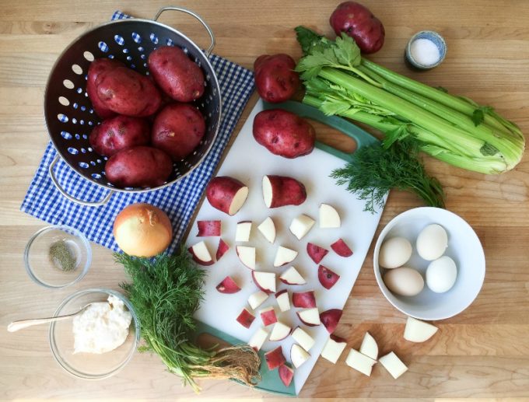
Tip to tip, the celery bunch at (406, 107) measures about 36 cm.
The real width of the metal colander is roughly 25 cm.
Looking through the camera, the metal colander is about 86 cm away.
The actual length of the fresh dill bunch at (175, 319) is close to 27 cm.
